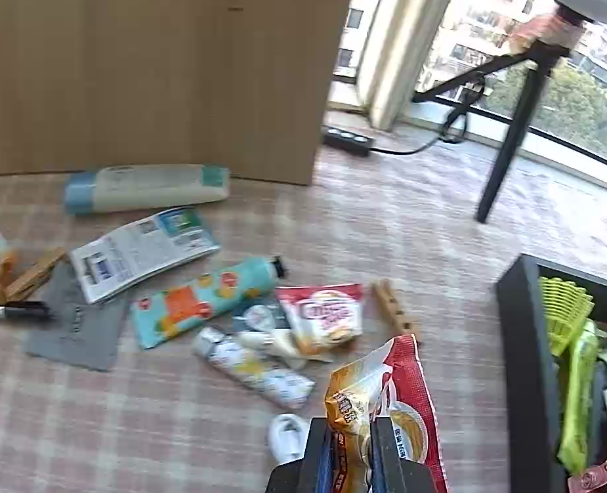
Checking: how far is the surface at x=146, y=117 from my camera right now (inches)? 12.3in
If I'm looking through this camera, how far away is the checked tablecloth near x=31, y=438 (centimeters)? 20.0cm
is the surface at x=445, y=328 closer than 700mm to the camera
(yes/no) yes
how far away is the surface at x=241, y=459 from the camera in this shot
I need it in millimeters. 215mm
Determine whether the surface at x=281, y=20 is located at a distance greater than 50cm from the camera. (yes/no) no
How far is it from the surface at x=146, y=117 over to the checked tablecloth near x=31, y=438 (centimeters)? 25.8cm
